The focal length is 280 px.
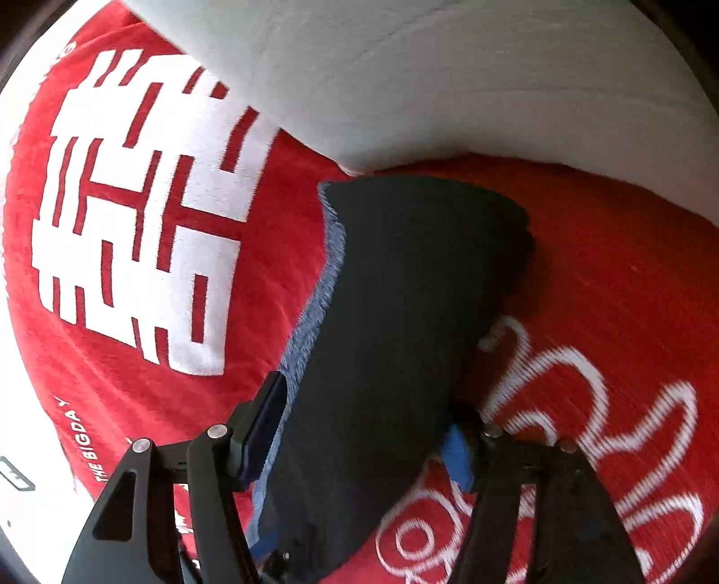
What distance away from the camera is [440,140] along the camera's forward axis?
104 millimetres

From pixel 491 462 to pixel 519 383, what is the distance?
0.114ft

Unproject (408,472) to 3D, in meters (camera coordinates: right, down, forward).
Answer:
(0.027, 0.081, 0.117)

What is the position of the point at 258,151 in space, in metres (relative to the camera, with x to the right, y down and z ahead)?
(-0.090, -0.146, 0.219)

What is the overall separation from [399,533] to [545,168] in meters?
0.19

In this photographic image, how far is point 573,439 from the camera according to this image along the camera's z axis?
2.43 inches

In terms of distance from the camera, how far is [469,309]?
0.09m

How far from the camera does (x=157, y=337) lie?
259mm

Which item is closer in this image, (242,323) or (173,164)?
(173,164)

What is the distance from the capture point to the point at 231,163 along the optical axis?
0.711 ft

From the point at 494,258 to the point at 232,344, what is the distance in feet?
0.94

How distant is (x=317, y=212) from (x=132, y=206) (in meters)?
0.20

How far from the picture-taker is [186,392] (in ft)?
0.96

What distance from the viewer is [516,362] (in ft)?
0.29

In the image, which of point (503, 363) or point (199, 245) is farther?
point (199, 245)

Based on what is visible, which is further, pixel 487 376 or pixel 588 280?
pixel 487 376

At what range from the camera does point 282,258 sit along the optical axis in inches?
10.60
